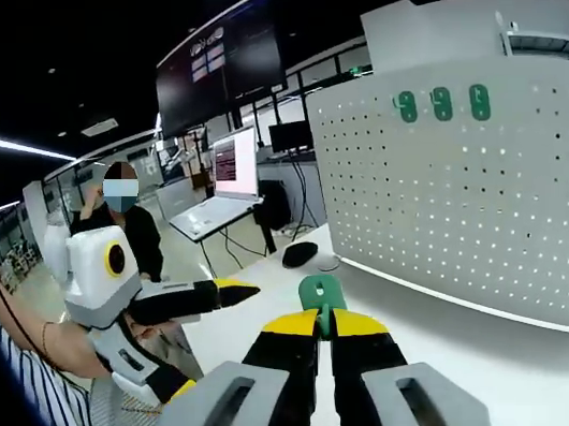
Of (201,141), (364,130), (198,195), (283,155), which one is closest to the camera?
(364,130)

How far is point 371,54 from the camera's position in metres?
2.33

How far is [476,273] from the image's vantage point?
0.789 ft

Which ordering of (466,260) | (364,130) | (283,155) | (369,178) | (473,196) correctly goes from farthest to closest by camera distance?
(283,155)
(369,178)
(364,130)
(466,260)
(473,196)

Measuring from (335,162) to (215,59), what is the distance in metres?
0.53

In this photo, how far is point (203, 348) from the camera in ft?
1.14

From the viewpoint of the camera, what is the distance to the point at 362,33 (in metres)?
2.70

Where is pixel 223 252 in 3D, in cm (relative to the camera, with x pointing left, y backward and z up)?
(67.5, -242.4, -43.6)

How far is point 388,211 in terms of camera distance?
1.161 ft

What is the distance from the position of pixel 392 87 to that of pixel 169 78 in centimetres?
84.7

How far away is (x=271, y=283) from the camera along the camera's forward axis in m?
0.50

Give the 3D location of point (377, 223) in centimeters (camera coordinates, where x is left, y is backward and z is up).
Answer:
(-16.6, -38.4, -2.0)

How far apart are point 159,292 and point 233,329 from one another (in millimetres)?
245

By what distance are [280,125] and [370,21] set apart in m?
1.95

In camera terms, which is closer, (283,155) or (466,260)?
(466,260)

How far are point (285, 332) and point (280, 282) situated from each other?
0.43m

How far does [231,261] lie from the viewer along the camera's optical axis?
7.310 ft

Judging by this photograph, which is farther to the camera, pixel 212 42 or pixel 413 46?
pixel 413 46

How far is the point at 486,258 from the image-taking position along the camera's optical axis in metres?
0.22

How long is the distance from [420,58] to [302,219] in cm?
245.7

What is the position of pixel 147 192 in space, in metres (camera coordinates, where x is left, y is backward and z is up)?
(3.407, -4.859, 0.451)

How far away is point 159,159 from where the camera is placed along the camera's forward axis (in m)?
4.62

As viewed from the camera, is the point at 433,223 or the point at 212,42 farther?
the point at 212,42
